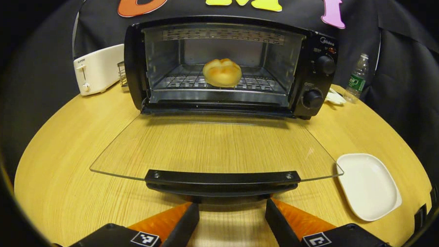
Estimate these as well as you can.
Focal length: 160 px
As for the electric oven at (230, 66) and the black door handle at (222, 178), the farther away is the electric oven.
The camera's distance to point (197, 110) is greater than its distance to point (273, 175) by five inches.
The actual distance between the electric oven at (230, 66) and the black door handle at (222, 178) is close to eight inches.
Looking through the camera, point (227, 201) is about five inches away.
Between point (216, 118) and point (338, 225), the greater distance from the camera belongs to point (216, 118).
The z-distance from the camera to point (221, 94) is ten inches.
Point (327, 71) sits seven inches from the camera.
Between point (273, 175) and point (197, 110), the distance is seven inches.
